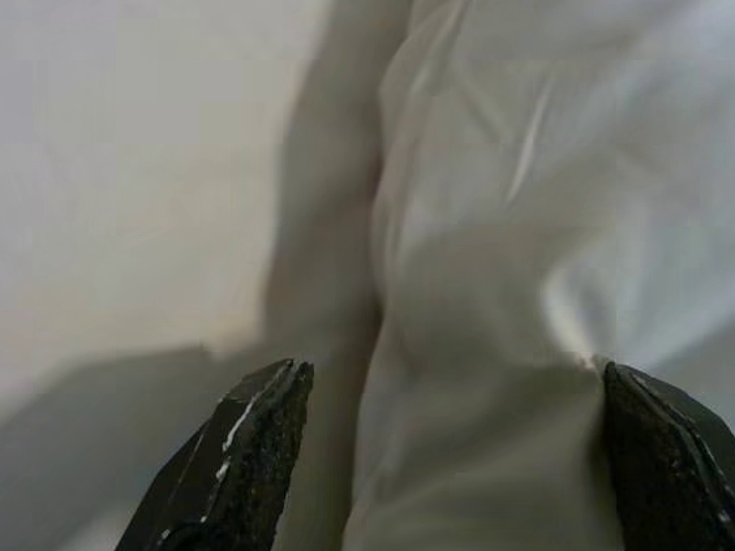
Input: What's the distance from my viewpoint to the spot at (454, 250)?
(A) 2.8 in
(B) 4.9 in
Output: (B)
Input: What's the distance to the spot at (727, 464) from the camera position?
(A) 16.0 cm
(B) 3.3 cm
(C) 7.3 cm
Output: (C)
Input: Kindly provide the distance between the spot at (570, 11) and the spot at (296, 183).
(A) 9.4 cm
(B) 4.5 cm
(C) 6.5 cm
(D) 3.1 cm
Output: (A)
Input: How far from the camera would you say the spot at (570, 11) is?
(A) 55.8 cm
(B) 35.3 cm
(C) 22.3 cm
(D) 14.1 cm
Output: (D)
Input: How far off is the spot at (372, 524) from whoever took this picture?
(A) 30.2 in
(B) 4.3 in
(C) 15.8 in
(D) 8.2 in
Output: (B)
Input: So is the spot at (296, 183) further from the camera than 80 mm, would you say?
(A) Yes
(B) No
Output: (A)
